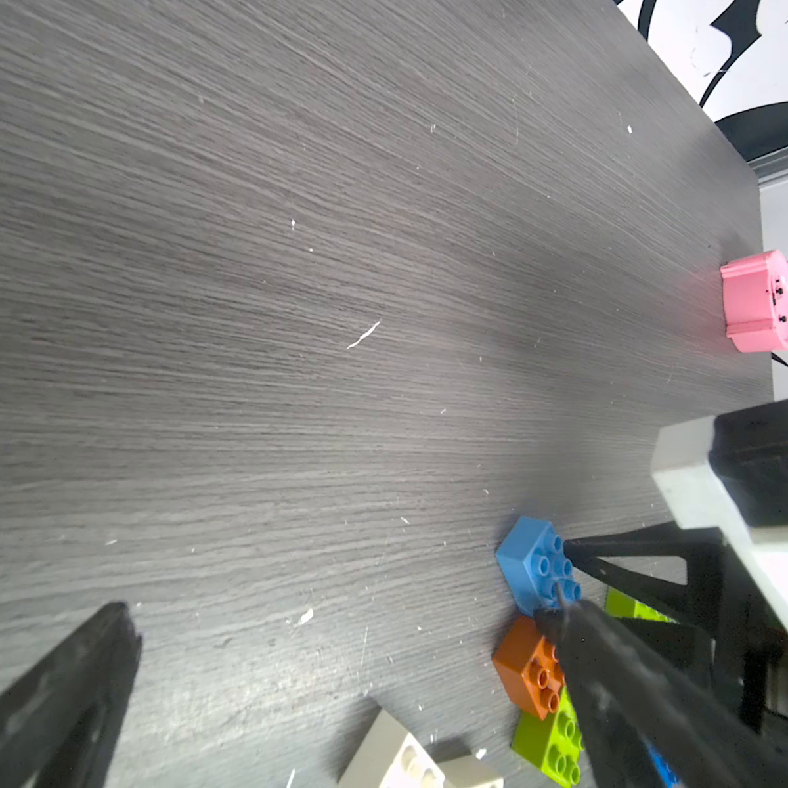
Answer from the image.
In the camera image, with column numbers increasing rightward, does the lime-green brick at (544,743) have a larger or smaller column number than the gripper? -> larger
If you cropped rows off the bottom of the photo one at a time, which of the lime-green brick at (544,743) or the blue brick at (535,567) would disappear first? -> the lime-green brick
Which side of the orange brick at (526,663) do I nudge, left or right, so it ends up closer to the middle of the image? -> right
